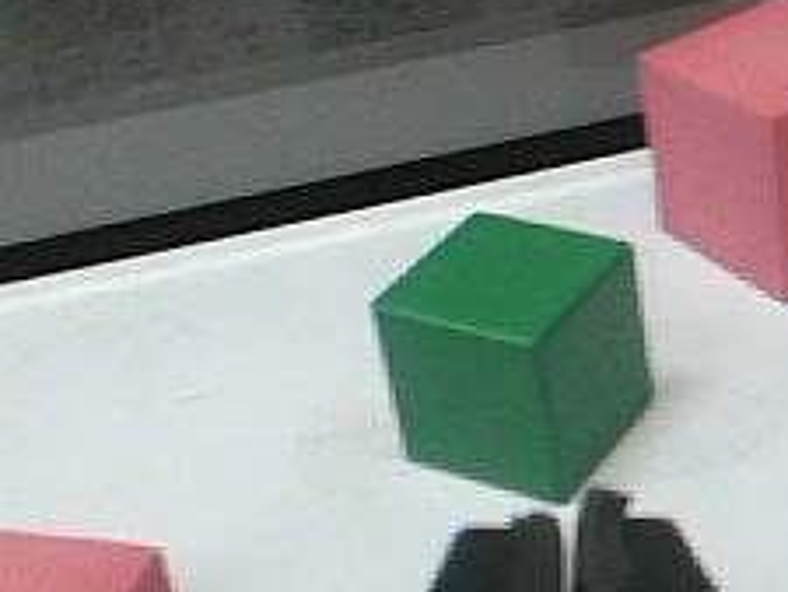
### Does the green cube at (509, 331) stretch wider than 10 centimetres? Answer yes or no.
no

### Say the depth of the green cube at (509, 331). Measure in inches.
about 15.7 inches

